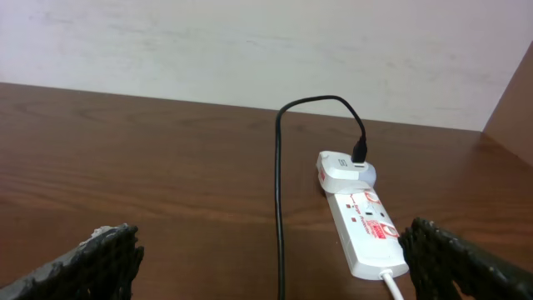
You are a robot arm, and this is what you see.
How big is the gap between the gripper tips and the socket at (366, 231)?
The gap between the jaw tips and the socket at (366, 231) is about 23.9 centimetres.
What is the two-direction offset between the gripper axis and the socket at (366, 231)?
In the gripper's frame, pointing the fingers straight at the socket at (366, 231) calls for a shift of 11.3 centimetres to the right and 13.5 centimetres down.
